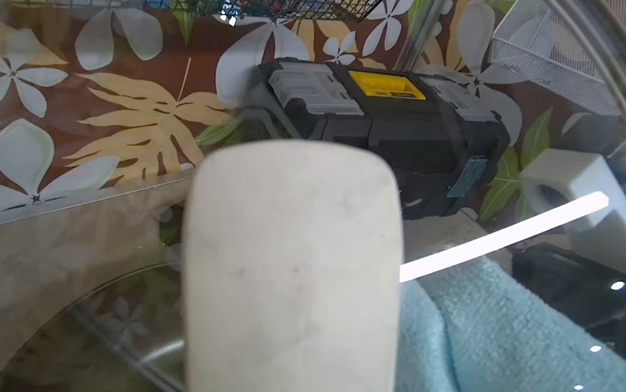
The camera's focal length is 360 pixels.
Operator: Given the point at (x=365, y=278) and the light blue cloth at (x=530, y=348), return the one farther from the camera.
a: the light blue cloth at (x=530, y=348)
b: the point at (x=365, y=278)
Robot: a
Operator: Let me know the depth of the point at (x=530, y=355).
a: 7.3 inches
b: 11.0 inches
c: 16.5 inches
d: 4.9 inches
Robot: d
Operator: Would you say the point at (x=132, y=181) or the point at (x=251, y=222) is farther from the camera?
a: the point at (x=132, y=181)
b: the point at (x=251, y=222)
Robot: a
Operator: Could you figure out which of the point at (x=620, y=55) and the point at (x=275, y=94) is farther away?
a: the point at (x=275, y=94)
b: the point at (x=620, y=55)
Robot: a
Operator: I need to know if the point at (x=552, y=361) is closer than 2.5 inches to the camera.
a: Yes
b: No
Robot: b
